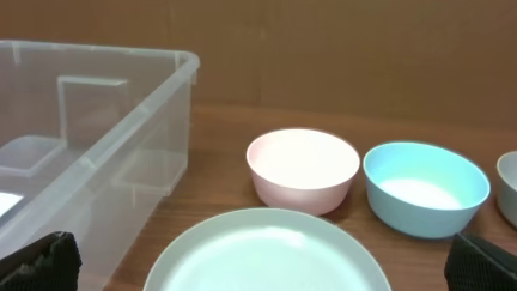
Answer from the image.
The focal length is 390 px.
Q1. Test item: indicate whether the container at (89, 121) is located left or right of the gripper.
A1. left

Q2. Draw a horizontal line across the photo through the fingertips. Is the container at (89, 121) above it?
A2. yes

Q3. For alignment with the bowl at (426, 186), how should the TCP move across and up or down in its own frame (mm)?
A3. 188mm to the right, then 183mm down

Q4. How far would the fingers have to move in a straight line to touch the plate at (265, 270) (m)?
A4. approx. 0.258m

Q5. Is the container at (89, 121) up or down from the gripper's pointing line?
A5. down

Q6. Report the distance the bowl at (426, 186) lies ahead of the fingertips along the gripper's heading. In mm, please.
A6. approx. 291mm

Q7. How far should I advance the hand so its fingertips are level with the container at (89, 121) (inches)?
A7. approx. 14.4in

